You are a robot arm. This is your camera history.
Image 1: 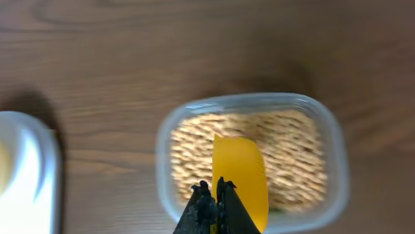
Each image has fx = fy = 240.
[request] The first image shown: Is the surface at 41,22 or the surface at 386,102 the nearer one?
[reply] surface at 386,102
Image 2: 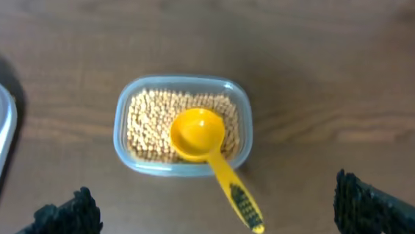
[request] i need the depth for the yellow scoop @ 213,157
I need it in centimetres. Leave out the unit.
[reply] 26.4
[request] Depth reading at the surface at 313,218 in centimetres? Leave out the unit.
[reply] 32.2
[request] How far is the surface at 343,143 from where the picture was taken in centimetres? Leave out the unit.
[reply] 36.9
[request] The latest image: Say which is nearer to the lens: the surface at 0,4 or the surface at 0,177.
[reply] surface at 0,177
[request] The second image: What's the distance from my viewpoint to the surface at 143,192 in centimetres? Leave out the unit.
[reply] 31.4
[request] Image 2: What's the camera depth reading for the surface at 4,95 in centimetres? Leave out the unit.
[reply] 31.8
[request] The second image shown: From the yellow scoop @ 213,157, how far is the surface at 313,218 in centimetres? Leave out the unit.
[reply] 17.6
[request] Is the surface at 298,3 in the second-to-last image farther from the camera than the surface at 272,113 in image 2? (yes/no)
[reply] No
